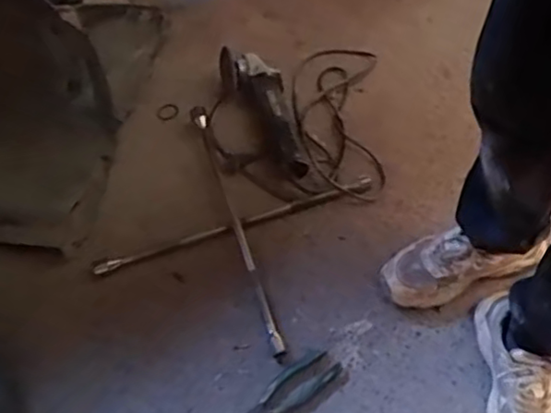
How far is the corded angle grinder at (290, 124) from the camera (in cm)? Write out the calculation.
Opposite edges: (219, 159), (379, 161)
Real size ≈ 29.9 cm
Size in pixels = √((379 - 219)² + (161 - 159)²) = 160 px
Focal length ≈ 630 px
Depth = focal length · real size / size in pixels = 630 · 29.9 / 160 = 117.7 cm
